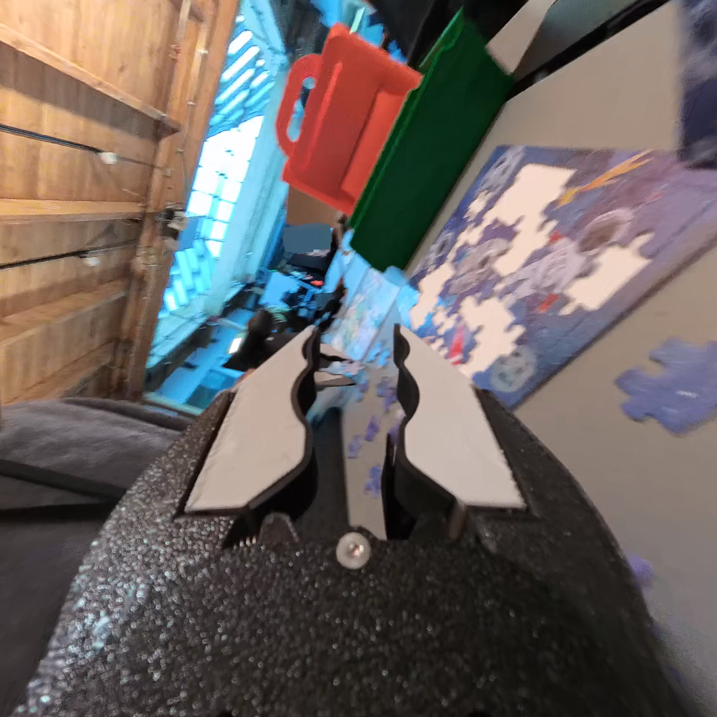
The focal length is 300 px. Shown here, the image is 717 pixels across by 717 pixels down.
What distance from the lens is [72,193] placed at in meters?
3.32

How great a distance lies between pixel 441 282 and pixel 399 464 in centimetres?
30.5

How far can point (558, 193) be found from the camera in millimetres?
221

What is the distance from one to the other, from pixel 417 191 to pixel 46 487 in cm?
53.2

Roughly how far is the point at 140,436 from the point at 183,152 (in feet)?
17.62

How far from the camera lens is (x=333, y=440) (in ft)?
1.43

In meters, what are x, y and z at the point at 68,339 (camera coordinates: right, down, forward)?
(-3.907, -0.259, 4.058)

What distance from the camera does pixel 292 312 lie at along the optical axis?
179.13 inches

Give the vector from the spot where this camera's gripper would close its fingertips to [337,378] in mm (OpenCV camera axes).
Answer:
(-32, 47, 321)

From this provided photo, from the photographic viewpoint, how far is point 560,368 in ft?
0.54

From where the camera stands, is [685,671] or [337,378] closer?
[685,671]

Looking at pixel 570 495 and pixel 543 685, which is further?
pixel 570 495

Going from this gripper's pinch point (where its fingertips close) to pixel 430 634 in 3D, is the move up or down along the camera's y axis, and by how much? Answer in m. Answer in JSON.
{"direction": "down", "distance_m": 0.054}

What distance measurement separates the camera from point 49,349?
150.72 inches

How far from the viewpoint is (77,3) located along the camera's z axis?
8.516 ft

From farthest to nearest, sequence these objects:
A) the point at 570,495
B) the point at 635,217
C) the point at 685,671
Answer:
the point at 635,217 → the point at 685,671 → the point at 570,495

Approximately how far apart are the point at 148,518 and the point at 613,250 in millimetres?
225

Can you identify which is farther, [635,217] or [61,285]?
[61,285]

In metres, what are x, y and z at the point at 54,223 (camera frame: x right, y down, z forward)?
(-3.299, -1.468, 3.263)

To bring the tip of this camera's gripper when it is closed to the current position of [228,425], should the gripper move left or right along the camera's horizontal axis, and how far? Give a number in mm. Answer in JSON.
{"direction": "left", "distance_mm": 34}

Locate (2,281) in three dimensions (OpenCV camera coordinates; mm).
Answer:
(-3550, -764, 2996)

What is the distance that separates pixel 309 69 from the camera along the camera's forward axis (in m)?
0.60

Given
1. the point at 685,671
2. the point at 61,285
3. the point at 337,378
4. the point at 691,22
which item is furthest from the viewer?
the point at 61,285

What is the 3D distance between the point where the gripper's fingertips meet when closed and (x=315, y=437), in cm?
37.2

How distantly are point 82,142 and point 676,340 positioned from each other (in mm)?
4857

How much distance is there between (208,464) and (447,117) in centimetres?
47.9

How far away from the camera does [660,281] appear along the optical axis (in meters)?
0.13
